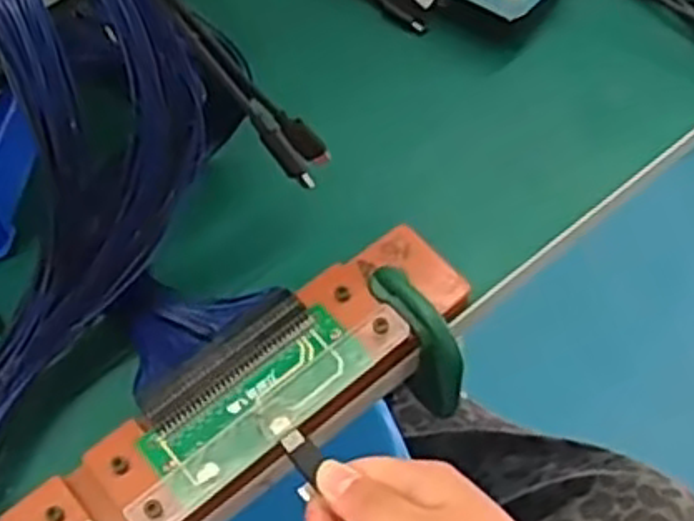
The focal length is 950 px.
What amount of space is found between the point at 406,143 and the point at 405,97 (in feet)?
0.087

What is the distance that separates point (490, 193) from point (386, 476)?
6.86 inches

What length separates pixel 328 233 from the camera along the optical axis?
1.579ft

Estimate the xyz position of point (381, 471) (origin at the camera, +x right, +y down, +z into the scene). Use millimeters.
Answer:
(14, 84, 374)

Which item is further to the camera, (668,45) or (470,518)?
(668,45)

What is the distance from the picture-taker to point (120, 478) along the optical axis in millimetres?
382

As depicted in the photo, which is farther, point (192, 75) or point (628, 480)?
point (628, 480)

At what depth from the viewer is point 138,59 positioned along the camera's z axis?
360 millimetres

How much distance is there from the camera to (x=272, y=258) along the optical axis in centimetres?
46.7

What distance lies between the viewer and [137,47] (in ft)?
1.177

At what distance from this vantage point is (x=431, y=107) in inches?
20.03

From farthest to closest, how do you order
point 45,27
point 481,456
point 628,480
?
point 481,456 → point 628,480 → point 45,27

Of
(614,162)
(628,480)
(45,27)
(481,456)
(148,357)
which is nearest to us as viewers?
(45,27)

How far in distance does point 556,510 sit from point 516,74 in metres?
0.312

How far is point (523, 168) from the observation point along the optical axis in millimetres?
487

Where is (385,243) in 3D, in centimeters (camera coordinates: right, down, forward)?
(1.8, -0.8, 44.2)

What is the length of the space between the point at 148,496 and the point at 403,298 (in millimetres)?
136

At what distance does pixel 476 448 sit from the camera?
2.554ft

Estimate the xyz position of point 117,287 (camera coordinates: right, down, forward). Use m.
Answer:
(-0.099, 0.012, 0.414)

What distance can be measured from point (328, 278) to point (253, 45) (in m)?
0.159

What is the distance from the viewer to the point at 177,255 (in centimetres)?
45.5

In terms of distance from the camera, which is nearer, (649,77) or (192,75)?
(192,75)

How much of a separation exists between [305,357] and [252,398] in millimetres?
29
